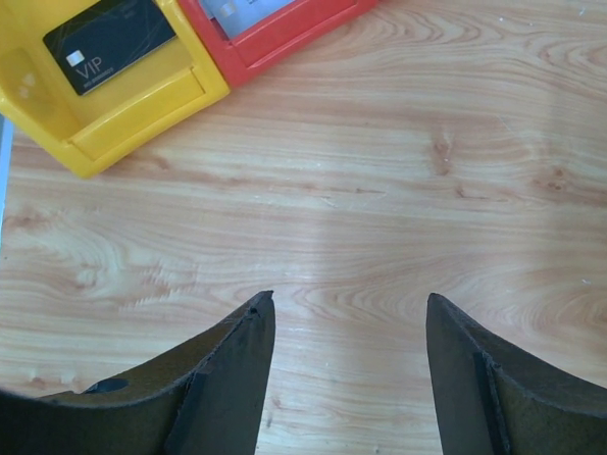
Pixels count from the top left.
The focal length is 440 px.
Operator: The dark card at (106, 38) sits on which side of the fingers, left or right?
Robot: Left, I think.
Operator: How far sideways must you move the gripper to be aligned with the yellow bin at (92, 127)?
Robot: 16.9 centimetres left.
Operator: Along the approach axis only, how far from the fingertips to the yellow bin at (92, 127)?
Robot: 16.0 centimetres ahead.
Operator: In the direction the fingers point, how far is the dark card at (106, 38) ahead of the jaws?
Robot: 24.8 centimetres forward.
